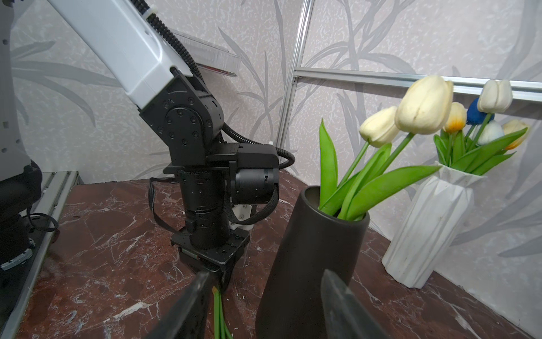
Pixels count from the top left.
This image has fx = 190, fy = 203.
How long is the white vase at (441, 205), measured along its longest visible side (millimetres)? Reply in plain English.
Looks like 237 millimetres.
Tell me the distance from the viewpoint to the thin green tulip stem at (409, 137). Answer in millimetres. Reply in plain English.
Estimated at 175 millimetres.
What's nearer the camera in this picture, the cream tulip at (422, 114) or the white vase at (441, 205)? Reply in plain English.
the cream tulip
What's the spatial distance between the black vase at (320, 244) and the cream tulip at (422, 114) (millimetres)? Reply in plain English.
Just about 132 millimetres.
